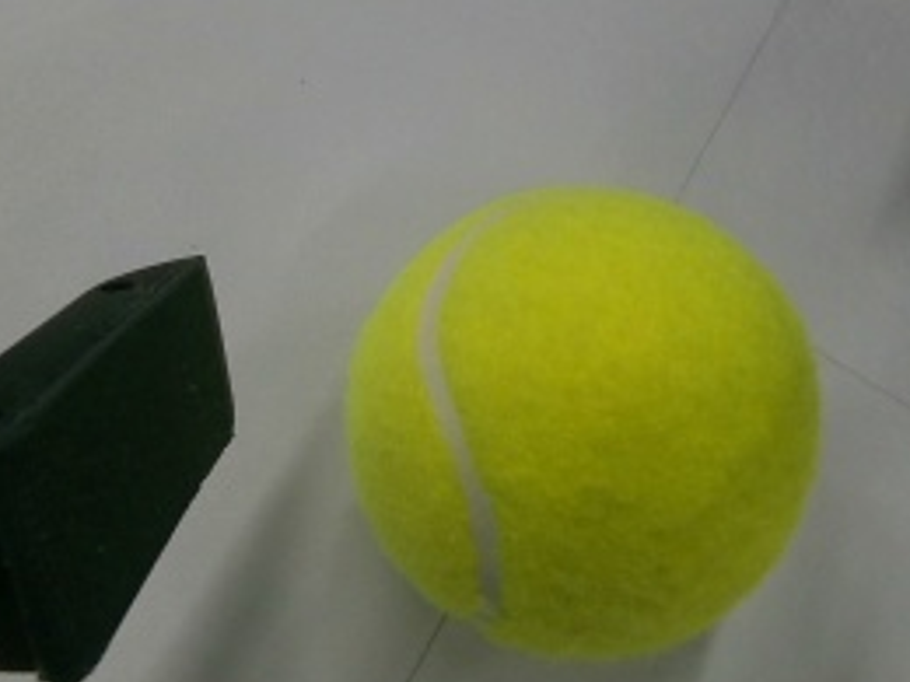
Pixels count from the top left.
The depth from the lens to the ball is 8.1 centimetres.
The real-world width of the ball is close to 5.9 centimetres.
